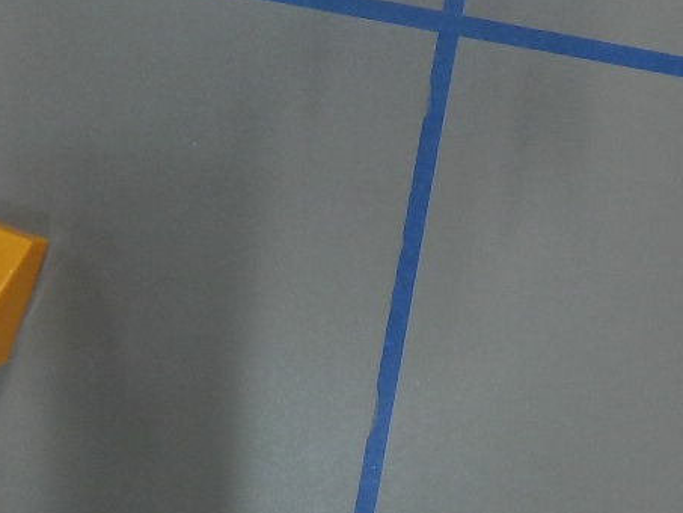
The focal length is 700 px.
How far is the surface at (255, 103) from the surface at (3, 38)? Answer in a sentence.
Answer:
My estimate is 0.121 metres.
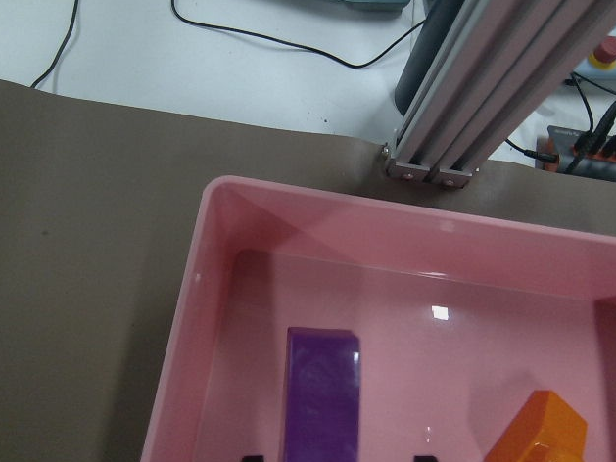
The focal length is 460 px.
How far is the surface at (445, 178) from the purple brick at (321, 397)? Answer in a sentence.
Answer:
My estimate is 0.192 metres.
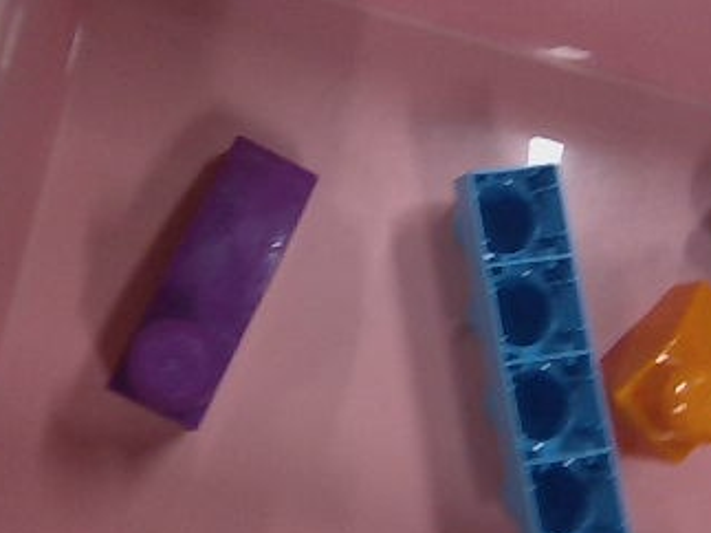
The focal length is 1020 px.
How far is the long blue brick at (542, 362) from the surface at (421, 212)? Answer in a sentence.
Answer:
My estimate is 0.074 metres.
